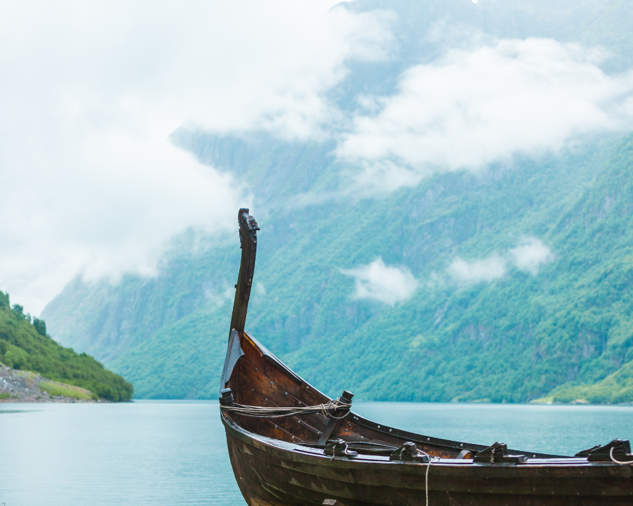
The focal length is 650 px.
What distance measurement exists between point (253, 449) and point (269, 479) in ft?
2.10

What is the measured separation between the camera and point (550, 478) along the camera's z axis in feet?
24.9

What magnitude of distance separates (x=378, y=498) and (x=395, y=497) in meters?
0.36

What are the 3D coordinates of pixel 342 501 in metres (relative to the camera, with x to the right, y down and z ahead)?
(0.39, 3.70, 9.70)

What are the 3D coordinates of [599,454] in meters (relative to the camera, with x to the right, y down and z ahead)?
(3.18, 2.27, 7.34)

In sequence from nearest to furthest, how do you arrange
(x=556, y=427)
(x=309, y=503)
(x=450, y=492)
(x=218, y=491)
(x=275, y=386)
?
(x=450, y=492) < (x=309, y=503) < (x=275, y=386) < (x=218, y=491) < (x=556, y=427)

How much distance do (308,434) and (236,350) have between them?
2864 millimetres

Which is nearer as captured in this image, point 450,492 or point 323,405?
point 450,492

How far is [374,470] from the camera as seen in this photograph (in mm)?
9055

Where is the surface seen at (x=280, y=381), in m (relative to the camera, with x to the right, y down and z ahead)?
(-0.94, 3.32, 16.83)

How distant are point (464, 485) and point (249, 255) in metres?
10.3

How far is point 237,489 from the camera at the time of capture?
96.0ft

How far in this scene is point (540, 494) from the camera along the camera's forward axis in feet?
25.3

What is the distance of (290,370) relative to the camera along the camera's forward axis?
17062 millimetres

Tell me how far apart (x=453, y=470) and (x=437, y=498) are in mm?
563

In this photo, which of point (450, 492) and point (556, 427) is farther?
point (556, 427)

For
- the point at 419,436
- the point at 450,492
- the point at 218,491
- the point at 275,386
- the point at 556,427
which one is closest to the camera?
the point at 450,492

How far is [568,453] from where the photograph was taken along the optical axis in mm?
42625

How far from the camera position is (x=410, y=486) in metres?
8.69

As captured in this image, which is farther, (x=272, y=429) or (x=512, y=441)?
(x=512, y=441)

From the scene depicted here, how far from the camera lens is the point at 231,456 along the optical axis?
46.8 ft

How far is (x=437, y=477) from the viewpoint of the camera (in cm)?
838

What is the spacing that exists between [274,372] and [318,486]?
6982 millimetres
